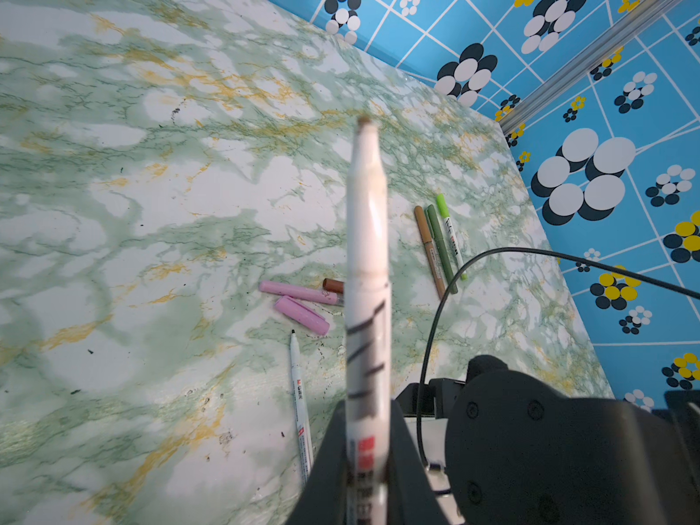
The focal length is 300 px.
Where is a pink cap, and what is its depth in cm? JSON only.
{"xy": [286, 305], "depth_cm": 28.4}
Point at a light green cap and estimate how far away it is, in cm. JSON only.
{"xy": [439, 199], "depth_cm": 50.4}
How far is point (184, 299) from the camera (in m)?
0.248
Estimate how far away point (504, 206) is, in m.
0.661
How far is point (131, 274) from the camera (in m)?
0.233
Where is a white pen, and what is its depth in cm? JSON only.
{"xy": [366, 285], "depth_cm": 6.2}
